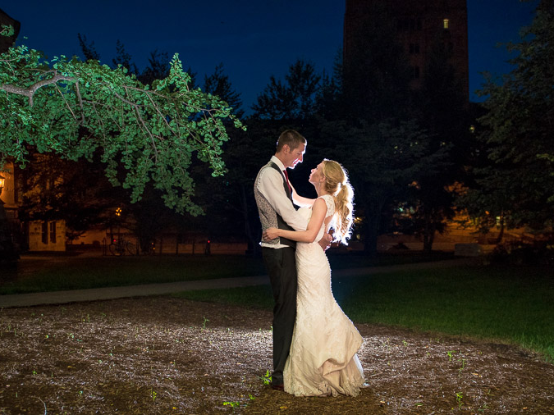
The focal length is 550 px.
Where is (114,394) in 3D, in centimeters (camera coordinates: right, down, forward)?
(-134, 155, 461)

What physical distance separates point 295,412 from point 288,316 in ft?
2.79

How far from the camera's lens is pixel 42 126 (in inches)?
195

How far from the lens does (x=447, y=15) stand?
72.5 metres

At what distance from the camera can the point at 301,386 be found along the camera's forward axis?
472 cm

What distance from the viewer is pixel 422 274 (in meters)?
16.9

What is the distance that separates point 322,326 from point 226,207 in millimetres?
23405

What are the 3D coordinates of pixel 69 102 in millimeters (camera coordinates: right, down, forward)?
(-2121, -1079, 5725)

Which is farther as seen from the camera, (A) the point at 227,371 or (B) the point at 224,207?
(B) the point at 224,207

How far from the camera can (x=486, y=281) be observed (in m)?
15.0

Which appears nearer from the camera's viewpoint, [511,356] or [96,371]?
[96,371]

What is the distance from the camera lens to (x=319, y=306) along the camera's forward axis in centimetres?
482

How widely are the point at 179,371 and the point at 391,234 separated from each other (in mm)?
38689

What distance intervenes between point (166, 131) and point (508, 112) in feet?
45.7

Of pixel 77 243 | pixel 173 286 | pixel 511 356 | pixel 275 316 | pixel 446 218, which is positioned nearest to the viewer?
pixel 275 316

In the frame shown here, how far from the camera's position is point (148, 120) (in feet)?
19.6

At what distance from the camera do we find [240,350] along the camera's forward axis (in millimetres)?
6420

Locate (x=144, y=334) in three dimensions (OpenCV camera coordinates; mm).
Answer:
(-1715, 1650, 7235)

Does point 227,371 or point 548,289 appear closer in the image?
point 227,371

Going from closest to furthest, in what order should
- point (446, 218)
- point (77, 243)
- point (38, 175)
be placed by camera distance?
point (38, 175)
point (446, 218)
point (77, 243)

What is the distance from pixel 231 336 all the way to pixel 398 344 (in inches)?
85.4

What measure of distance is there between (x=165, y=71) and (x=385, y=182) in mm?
12896

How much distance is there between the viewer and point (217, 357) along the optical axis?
6066mm
